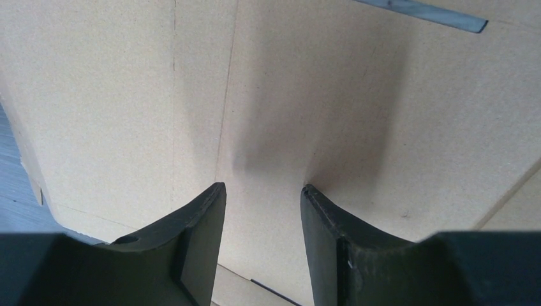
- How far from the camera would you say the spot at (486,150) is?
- It's about 0.106 meters away.
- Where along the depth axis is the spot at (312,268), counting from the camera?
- Its depth is about 0.115 meters.
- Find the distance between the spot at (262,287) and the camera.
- Its depth is about 0.206 meters.
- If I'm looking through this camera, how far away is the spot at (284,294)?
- The spot at (284,294) sits about 0.199 meters away.
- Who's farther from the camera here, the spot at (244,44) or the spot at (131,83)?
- The spot at (131,83) sits farther back.
